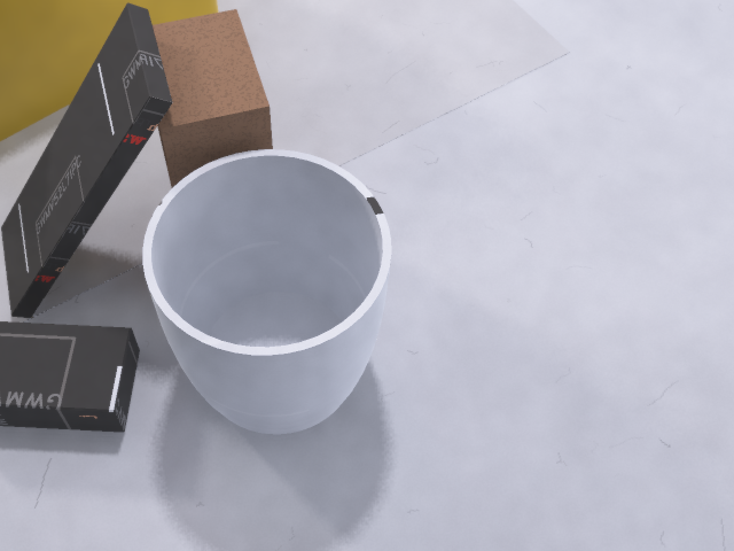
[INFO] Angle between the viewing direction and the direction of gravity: 33°
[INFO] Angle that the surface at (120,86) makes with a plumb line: 35°
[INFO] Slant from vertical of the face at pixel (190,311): 10°
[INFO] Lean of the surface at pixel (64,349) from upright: 90°
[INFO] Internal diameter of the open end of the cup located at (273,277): 8.6 cm
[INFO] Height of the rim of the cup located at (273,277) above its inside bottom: 8.9 cm
